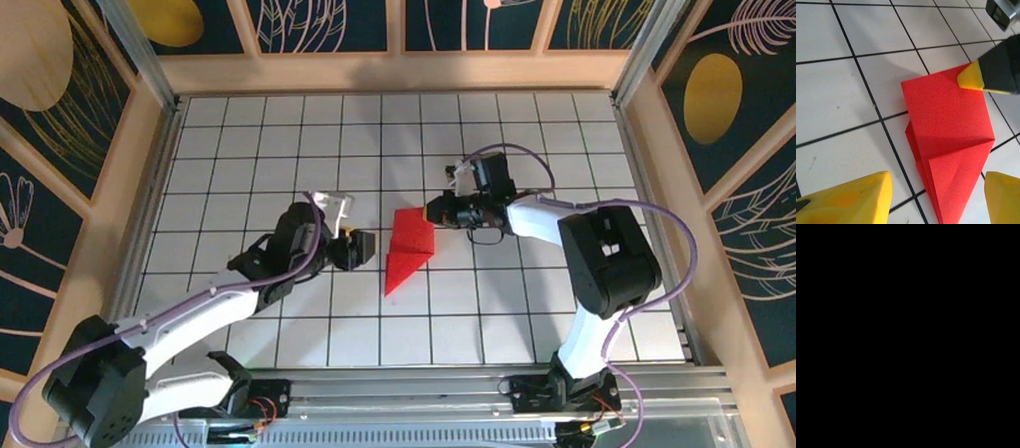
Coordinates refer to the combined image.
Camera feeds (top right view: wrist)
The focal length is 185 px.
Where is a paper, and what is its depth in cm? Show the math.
Pixel: (947, 121)
Edges: (933, 73), (968, 200)
Span in pixels = sqrt((968 - 933)^2 + (200 - 73)^2) = 132 px
Physical span: about 15.9 cm
Depth = focal length * physical span / span in pixels = 185 * 15.9 / 132 = 22.3 cm
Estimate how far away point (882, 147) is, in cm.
21.9
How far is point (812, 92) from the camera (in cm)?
21.3
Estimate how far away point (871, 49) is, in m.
0.272
